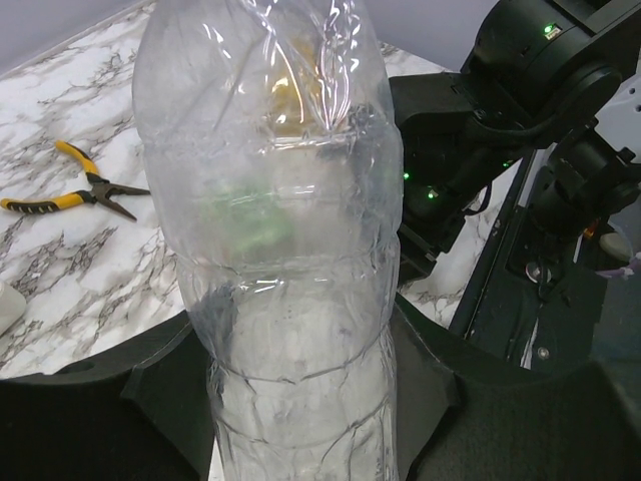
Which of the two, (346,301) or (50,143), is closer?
(346,301)

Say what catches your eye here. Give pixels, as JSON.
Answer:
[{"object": "clear bottle", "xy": [291, 251]}]

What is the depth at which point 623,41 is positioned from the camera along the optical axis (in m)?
0.216

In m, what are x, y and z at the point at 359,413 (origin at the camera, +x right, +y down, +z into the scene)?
(0.010, 0.049, 0.114)

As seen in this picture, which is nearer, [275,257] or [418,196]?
[275,257]

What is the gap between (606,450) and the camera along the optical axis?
0.035 metres

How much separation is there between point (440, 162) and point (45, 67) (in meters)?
0.641

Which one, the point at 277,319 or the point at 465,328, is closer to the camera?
the point at 277,319

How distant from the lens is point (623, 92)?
359 millimetres

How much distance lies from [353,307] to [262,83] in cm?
6.4

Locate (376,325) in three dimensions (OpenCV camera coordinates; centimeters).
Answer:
(1.5, 2.3, 11.5)

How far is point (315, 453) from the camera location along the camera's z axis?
11.3 cm

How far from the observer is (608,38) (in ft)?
0.688

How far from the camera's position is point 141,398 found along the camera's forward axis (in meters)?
0.069

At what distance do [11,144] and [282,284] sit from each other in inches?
22.68

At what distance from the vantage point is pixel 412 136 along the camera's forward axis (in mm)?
239

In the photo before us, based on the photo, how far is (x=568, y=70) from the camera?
0.218m

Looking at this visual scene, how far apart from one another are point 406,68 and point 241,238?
26.32 inches
